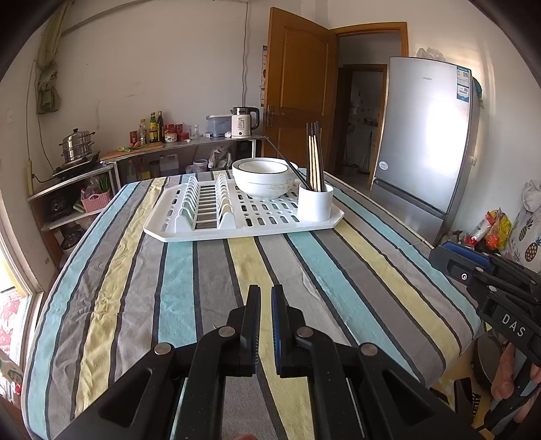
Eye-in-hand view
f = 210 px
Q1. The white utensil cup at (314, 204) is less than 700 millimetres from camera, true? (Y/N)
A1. Y

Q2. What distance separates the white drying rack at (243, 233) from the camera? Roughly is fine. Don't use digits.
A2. Three hundred forty-six millimetres

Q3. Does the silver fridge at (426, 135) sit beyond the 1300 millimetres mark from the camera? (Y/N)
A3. N

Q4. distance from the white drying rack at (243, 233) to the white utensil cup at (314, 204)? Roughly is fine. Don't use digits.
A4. One hundred forty-three millimetres

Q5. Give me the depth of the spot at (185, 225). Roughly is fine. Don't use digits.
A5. Three hundred thirty-four millimetres

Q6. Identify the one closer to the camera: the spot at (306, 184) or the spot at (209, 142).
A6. The spot at (306, 184)

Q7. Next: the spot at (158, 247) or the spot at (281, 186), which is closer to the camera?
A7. The spot at (158, 247)

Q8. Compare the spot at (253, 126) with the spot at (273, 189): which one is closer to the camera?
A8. The spot at (273, 189)

